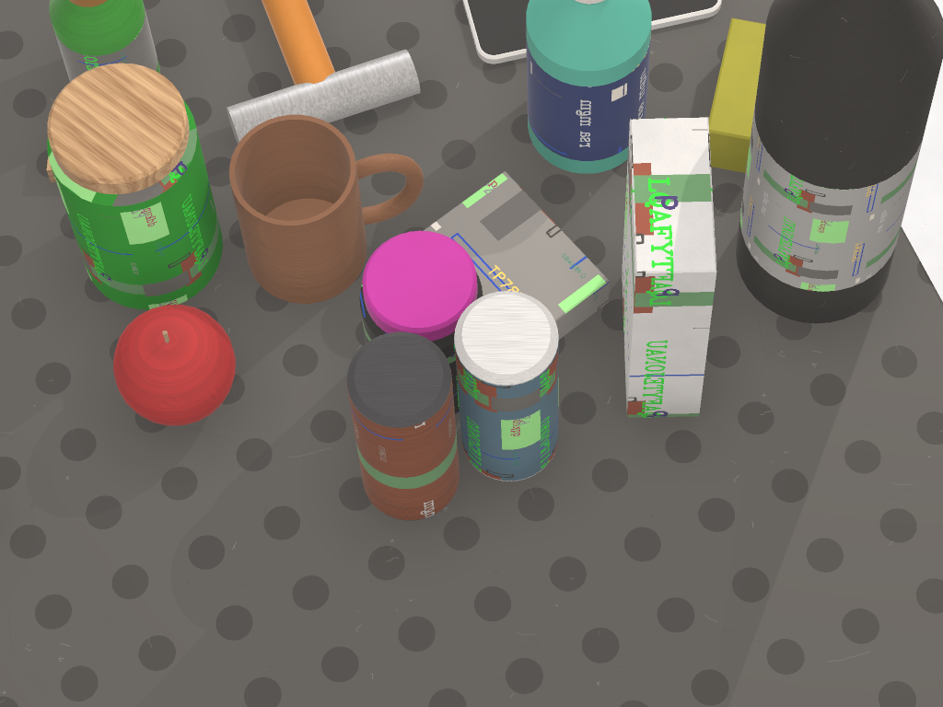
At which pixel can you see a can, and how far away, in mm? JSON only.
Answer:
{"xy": [404, 424], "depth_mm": 1331}

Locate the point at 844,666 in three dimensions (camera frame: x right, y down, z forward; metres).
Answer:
(0.197, 0.165, 1.408)

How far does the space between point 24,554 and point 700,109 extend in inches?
18.35

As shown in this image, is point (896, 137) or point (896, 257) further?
point (896, 257)

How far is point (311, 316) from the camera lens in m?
1.505

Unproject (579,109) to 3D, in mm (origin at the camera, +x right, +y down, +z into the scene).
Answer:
(60, -135, 1474)

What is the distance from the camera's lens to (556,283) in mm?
1478

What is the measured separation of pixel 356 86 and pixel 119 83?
0.183 meters

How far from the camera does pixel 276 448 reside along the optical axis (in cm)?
147.0

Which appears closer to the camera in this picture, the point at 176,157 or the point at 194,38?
the point at 176,157

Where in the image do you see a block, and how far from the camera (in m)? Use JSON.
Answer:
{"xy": [736, 96], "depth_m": 1.512}

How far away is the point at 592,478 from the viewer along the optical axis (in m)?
1.458

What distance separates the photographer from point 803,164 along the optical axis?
1.343 metres

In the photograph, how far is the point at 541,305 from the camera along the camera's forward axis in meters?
1.357

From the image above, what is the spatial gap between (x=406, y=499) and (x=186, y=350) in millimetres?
143

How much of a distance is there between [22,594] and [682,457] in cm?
36.6

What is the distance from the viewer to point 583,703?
1403 mm

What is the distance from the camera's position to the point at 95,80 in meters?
1.402

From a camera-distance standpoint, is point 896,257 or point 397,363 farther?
point 896,257
